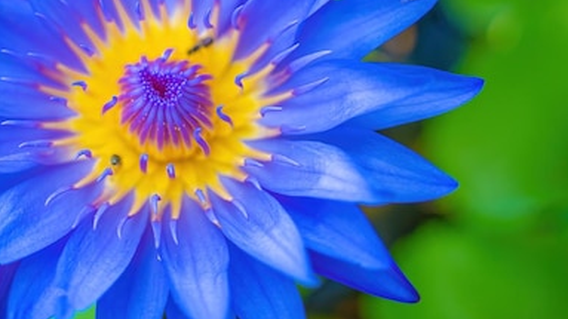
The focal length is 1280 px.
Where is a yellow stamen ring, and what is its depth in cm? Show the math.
Location: (169, 155)
Opposite edges: (45, 89), (276, 131)
Size in the image = √((276 - 45)² + (131 - 89)²) = 235 px
Real size ≈ 4.4 cm
Distance from the camera = focal length × real size / size in the image = 1280 × 4.4 / 235 = 24.0 cm
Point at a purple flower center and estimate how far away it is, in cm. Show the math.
Location: (165, 101)
Opposite edges: (120, 77), (209, 123)
Size in the image = √((209 - 120)² + (123 - 77)²) = 100 px
Real size ≈ 1.8 cm
Distance from the camera = focal length × real size / size in the image = 1280 × 1.8 / 100 = 23.0 cm
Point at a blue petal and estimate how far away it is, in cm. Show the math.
Location: (368, 95)
Opposite edges: (264, 112), (481, 85)
Size in the image = √((481 - 264)² + (112 - 85)²) = 219 px
Real size ≈ 3.6 cm
Distance from the camera = focal length × real size / size in the image = 1280 × 3.6 / 219 = 21.0 cm
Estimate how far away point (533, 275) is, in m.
0.284
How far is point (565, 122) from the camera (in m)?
0.306
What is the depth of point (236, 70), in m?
0.242
